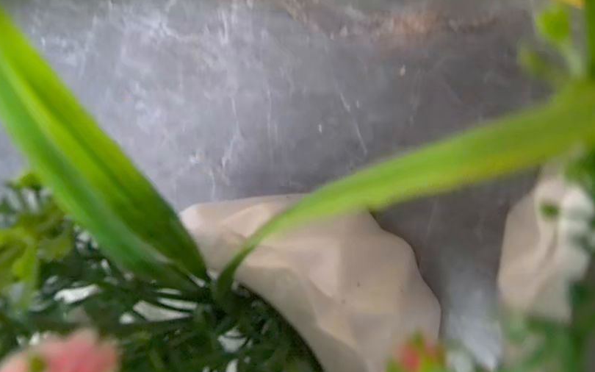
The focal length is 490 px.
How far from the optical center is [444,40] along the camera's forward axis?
15.5 centimetres

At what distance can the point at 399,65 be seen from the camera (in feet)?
0.53

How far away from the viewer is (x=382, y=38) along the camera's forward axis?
162 millimetres

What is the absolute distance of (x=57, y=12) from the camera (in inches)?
8.40

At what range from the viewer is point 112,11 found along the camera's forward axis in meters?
0.20

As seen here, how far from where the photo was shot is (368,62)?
16.4 centimetres

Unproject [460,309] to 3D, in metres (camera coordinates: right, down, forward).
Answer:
(0.052, 0.036, 0.154)

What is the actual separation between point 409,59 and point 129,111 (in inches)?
4.33

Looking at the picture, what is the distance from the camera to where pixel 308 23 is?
0.564 feet

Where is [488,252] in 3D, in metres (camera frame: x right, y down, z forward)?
(0.061, 0.019, 0.150)

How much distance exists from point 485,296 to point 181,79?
130 millimetres

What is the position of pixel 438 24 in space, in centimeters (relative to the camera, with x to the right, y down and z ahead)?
(4.7, -5.0, 15.5)

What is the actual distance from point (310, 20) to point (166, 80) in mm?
61

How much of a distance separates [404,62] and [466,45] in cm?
2.1

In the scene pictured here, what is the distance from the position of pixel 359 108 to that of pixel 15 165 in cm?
14.9

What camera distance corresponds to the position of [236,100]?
0.601 ft

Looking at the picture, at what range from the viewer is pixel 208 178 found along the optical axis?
187mm
